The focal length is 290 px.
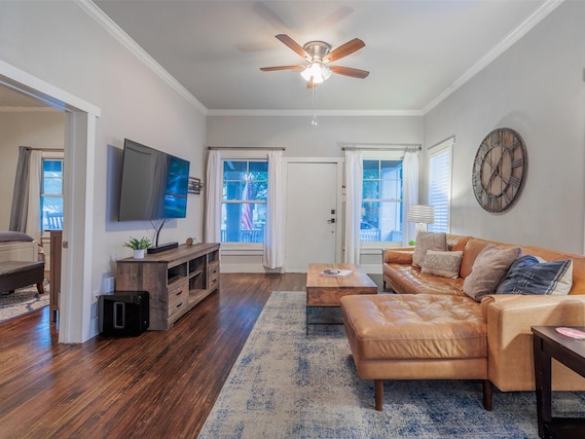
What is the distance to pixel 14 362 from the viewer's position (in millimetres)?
2188

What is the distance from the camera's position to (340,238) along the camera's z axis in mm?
5185

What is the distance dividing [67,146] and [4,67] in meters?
0.78

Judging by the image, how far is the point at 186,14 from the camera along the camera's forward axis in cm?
262

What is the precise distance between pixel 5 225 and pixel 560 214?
731cm

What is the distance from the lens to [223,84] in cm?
413

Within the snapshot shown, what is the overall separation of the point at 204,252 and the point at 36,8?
258 cm

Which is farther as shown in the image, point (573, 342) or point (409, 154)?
point (409, 154)

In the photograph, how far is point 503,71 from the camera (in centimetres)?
287

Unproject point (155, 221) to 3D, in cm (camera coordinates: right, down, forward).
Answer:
(-172, 3, 371)

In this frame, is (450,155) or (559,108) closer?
(559,108)

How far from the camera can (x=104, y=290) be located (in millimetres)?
2786

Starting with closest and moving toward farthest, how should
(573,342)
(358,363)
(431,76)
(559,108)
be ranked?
(573,342)
(358,363)
(559,108)
(431,76)

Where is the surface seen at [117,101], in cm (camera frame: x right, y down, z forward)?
(-174, -118, 294)

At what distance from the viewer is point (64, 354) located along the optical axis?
2.33m

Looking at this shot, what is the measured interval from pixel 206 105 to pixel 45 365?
13.7ft

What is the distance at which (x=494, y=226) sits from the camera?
119 inches

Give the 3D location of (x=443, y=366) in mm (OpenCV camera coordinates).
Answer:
(861, 834, 1579)

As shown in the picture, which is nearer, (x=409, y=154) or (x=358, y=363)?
(x=358, y=363)

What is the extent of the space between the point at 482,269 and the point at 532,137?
1.34 meters

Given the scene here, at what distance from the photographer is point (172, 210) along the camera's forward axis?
3800 millimetres

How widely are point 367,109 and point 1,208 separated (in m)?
6.33

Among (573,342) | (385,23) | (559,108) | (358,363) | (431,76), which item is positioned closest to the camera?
(573,342)
